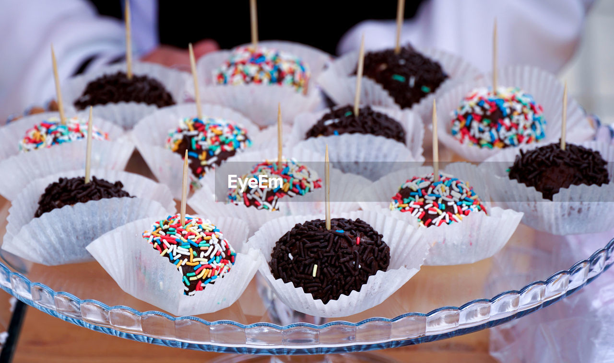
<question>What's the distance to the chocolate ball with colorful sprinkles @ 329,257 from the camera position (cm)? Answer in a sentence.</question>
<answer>Along the camera's viewing axis, the chocolate ball with colorful sprinkles @ 329,257 is 31.5 cm out.</answer>
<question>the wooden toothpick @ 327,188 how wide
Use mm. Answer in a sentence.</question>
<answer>The physical width of the wooden toothpick @ 327,188 comes out to 2 mm.</answer>
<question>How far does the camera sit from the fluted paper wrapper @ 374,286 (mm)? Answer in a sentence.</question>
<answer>The fluted paper wrapper @ 374,286 has a depth from the camera of 307 mm.</answer>
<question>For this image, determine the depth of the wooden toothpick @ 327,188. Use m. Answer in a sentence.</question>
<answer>The wooden toothpick @ 327,188 is at a depth of 0.322 m.</answer>
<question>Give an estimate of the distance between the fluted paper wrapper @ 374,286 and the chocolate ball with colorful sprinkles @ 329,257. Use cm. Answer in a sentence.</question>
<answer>The distance from the fluted paper wrapper @ 374,286 to the chocolate ball with colorful sprinkles @ 329,257 is 1.9 cm.</answer>
